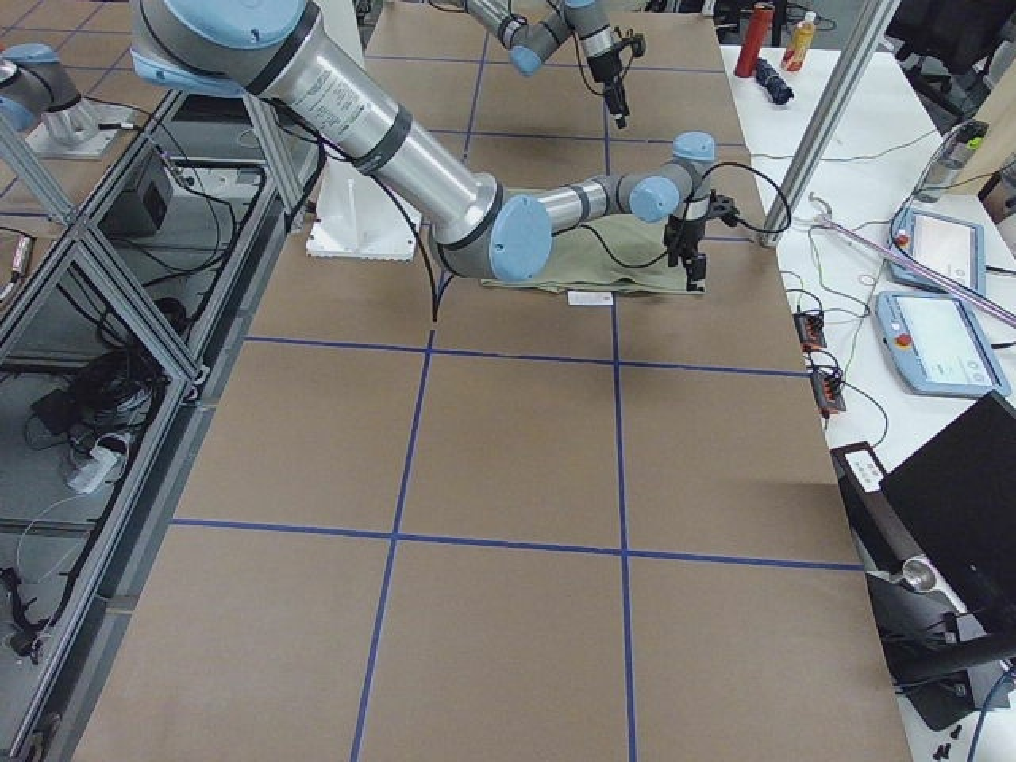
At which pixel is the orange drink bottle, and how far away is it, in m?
(800, 42), 2.040 m
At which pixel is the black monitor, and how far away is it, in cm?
(942, 521), 90.2 cm
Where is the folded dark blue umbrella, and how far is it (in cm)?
(765, 73), 203.6 cm
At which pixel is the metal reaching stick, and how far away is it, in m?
(851, 238), 1.603 m
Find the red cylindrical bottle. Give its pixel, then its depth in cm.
(754, 38), 197.1 cm
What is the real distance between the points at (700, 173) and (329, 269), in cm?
84.8
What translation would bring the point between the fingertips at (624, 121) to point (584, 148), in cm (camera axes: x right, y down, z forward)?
-7.0, -1.5, 21.5
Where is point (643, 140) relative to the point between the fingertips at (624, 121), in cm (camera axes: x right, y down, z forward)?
10.1, -4.3, 22.8
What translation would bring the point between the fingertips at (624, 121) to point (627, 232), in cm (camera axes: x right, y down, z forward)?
0.8, 27.7, -0.2
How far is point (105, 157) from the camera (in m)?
1.66
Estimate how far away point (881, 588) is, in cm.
103.2
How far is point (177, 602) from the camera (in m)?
0.96
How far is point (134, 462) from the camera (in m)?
1.86
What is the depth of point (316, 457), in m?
1.11
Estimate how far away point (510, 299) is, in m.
1.34
